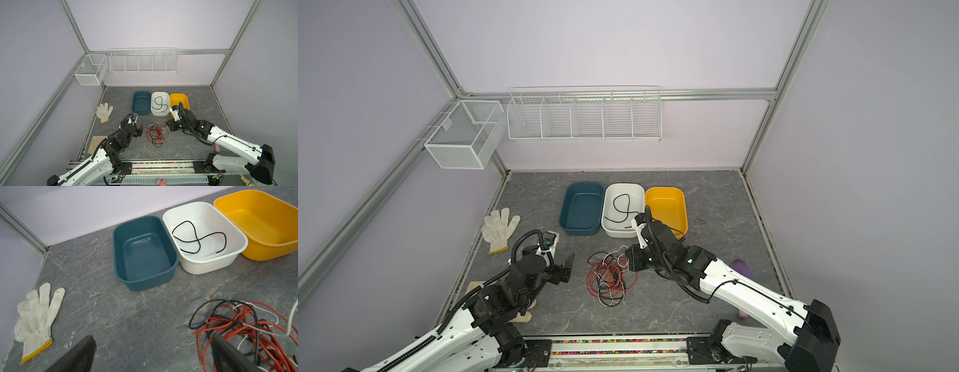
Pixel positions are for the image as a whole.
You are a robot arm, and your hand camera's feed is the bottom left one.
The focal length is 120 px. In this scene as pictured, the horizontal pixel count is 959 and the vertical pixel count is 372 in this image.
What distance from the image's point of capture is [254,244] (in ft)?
0.894

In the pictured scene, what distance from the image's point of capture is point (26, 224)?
1.586 ft

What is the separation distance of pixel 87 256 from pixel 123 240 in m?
0.149

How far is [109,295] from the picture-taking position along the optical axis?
338 millimetres

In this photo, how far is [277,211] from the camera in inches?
13.17

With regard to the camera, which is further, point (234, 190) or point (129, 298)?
point (234, 190)

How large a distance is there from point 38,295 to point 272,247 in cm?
64.6

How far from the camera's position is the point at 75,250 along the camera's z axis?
1.589 ft

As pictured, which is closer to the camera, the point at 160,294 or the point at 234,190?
the point at 160,294

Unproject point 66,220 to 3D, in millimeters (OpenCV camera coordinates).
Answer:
(-354, -238, 507)

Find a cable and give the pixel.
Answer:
(195, 238)

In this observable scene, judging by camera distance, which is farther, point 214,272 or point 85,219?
point 85,219

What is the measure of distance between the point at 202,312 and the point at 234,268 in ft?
0.498

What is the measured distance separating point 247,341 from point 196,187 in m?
0.599

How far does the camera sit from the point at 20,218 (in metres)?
0.464

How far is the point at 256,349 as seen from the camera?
0.190 m

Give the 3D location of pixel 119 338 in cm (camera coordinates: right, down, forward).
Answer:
(-6.7, 12.6, 27.2)

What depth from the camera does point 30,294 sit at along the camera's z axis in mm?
390
